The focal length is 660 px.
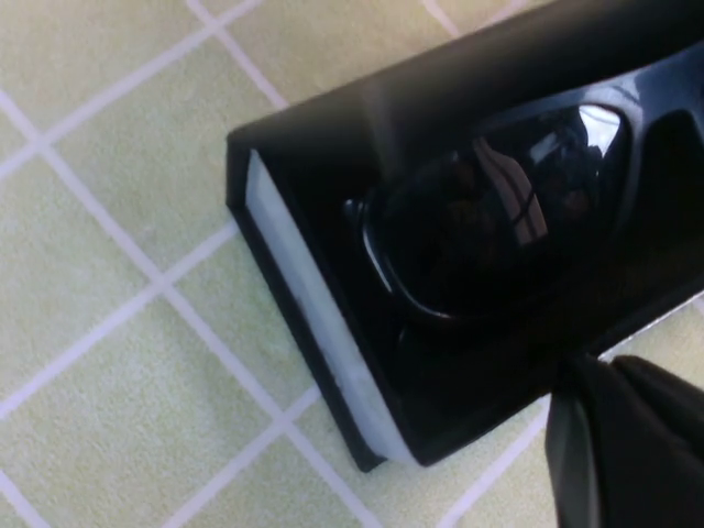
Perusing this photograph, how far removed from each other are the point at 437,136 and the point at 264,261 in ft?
0.168

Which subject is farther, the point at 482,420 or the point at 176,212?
the point at 176,212

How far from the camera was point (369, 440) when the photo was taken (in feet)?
0.493

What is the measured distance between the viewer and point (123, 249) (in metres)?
0.157

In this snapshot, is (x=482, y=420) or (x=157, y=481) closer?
(x=482, y=420)

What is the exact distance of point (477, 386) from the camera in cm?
12.5

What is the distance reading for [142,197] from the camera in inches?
6.31

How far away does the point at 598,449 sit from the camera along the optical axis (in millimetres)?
83

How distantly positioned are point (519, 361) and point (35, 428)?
0.103m

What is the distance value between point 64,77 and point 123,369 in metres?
0.073

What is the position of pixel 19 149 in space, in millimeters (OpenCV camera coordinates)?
(-77, -29, 157)

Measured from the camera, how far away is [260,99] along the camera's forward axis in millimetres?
171

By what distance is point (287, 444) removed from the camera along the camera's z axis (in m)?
0.154

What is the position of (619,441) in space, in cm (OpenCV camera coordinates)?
(3.5, 2.1, 8.5)

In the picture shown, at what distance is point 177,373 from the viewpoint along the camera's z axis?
153mm

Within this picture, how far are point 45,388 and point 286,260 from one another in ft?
0.197

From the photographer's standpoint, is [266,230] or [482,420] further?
[266,230]

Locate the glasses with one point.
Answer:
[495, 210]
